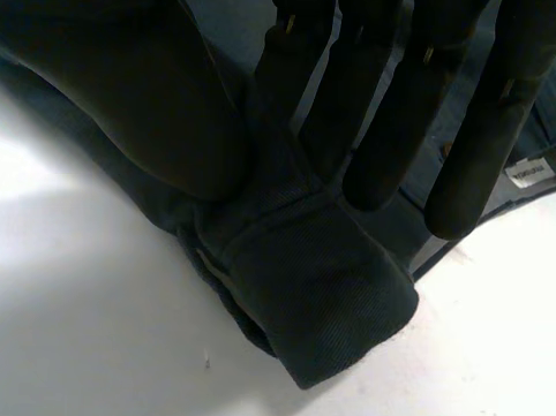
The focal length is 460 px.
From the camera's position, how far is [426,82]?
0.127 meters

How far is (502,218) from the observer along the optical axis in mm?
258

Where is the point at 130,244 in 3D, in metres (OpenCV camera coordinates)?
(-0.042, 0.011, 0.134)

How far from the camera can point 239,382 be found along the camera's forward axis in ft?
0.410

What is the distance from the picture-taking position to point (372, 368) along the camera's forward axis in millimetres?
147

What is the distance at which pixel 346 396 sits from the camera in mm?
137

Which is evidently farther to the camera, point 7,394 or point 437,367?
point 437,367

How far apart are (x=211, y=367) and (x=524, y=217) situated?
232 mm

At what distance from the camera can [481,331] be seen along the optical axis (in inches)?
7.37

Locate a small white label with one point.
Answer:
[527, 172]

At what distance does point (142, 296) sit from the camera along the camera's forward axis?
0.417 feet

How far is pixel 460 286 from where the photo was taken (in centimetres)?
19.9

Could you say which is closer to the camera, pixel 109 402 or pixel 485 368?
pixel 109 402

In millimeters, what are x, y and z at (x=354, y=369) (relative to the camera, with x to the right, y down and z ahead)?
(25, 52, 144)

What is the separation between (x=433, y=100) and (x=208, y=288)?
8.5cm

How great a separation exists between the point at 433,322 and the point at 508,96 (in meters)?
0.097
